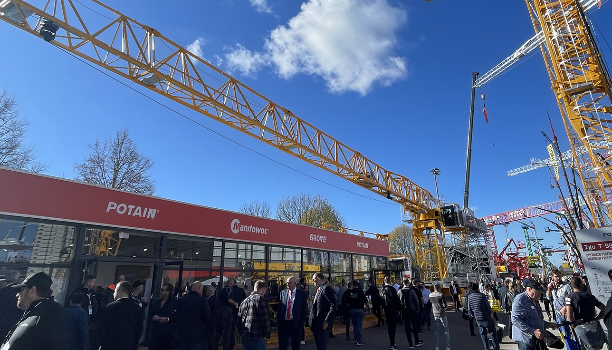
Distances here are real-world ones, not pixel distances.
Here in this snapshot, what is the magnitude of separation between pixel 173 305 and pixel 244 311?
1.94 meters

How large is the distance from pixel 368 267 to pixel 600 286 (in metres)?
11.2

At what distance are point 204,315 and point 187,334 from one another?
1.18ft

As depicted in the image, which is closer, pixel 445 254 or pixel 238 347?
pixel 238 347

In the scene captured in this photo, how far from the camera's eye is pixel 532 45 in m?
44.2

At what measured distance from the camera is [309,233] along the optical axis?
14.2 meters

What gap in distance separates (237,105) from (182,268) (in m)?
6.71

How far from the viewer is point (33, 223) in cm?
757

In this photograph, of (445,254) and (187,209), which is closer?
(187,209)

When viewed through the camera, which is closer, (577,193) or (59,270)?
(59,270)

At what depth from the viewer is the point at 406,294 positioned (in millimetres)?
9293

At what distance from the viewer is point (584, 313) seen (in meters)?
4.60

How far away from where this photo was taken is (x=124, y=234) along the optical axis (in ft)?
29.2

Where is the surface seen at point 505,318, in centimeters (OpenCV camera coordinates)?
(805, 579, 1237)

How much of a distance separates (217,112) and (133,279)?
6731 millimetres

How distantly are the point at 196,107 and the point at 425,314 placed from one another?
11972 mm

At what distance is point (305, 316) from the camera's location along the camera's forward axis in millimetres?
6300

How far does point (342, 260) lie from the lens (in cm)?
1602

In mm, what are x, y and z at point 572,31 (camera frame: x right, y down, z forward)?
(10227, -5479, 12050)

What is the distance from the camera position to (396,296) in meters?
9.28

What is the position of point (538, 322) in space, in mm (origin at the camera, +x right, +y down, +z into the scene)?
(3368, 2130, 4410)

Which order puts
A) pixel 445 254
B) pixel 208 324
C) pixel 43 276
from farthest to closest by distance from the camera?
pixel 445 254 > pixel 208 324 > pixel 43 276

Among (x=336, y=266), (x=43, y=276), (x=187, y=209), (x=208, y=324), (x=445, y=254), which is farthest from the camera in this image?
(x=445, y=254)
